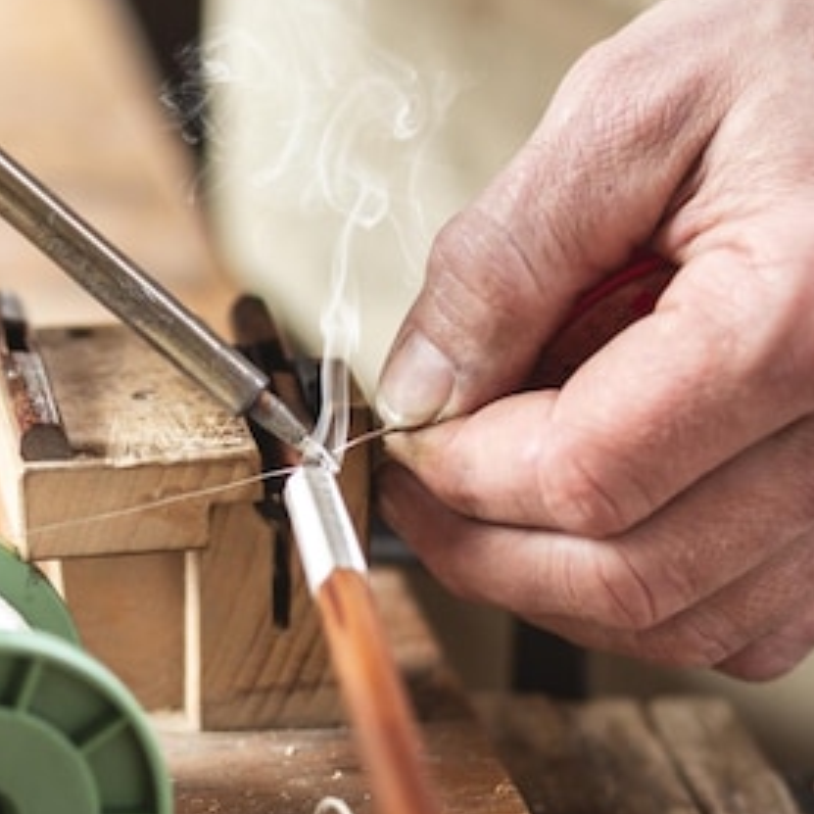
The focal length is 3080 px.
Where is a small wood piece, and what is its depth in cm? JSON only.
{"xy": [160, 524], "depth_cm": 46.5}
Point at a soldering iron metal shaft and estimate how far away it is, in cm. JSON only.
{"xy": [92, 260], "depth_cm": 46.7}
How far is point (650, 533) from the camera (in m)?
0.46
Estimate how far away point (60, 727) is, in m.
0.42
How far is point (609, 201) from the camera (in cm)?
46.1
